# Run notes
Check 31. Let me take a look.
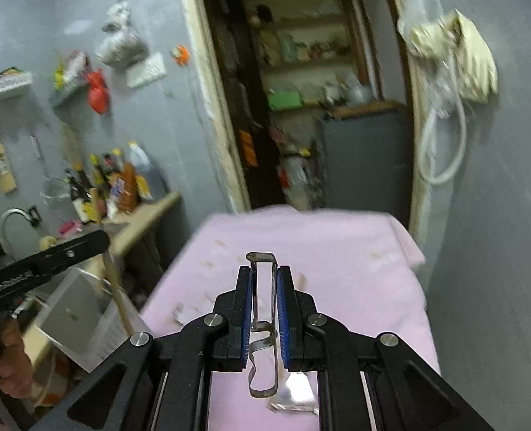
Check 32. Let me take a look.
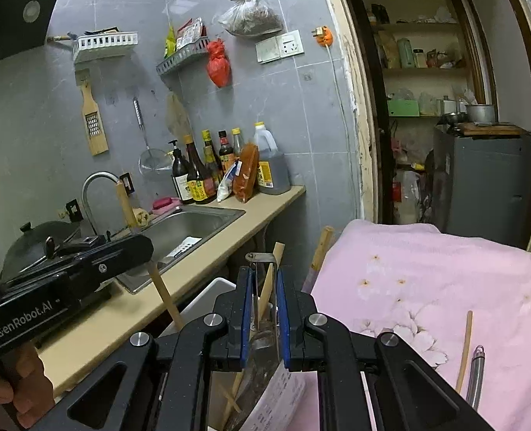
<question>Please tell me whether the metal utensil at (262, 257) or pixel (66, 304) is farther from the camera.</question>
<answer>metal utensil at (262, 257)</answer>
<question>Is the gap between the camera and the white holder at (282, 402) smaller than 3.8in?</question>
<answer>No.</answer>
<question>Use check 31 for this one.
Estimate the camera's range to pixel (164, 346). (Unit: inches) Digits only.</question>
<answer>2.7</answer>
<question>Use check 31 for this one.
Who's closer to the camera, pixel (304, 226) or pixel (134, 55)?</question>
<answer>pixel (304, 226)</answer>
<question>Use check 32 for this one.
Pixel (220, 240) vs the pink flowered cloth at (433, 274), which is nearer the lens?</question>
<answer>pink flowered cloth at (433, 274)</answer>
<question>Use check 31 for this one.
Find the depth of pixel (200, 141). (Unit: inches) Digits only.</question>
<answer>31.7</answer>
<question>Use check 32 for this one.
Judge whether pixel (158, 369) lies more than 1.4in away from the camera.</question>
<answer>Yes.</answer>
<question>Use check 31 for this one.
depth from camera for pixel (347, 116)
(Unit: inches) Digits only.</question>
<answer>39.2</answer>
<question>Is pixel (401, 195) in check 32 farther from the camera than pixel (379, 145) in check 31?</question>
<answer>Yes.</answer>
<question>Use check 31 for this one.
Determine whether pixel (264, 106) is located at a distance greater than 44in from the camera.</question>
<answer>Yes.</answer>
